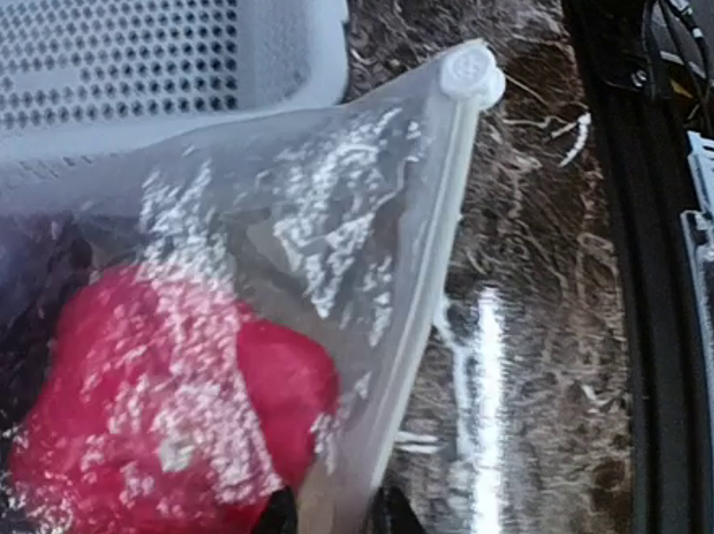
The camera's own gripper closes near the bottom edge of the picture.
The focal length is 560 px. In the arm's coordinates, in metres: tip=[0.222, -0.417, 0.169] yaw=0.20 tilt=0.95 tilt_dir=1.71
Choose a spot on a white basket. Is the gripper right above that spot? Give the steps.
White basket: at (36, 15)
Where the gripper would land: (310, 511)
Error right in the picture ≈ -0.204 m
Error up in the picture ≈ 0.312 m
Picture right, in the arm's axes = (cos(yaw), sin(yaw)) = (cos(0.20), sin(0.20)) = (0.980, 0.199)
Picture up, in the arm's axes = (-sin(yaw), cos(yaw)) = (-0.199, 0.980)
Move = error right × picture right + error up × picture up = -0.204 × (0.980, 0.199) + 0.312 × (-0.199, 0.980) = (-0.262, 0.265) m
Target = tip + move = (0.222, -0.417) + (-0.262, 0.265) = (-0.040, -0.152) m
Length of the move = √((-0.262)² + 0.265²) = 0.373 m
Lined up (within 0.02 m)? 0.373 ≥ 0.02, so no
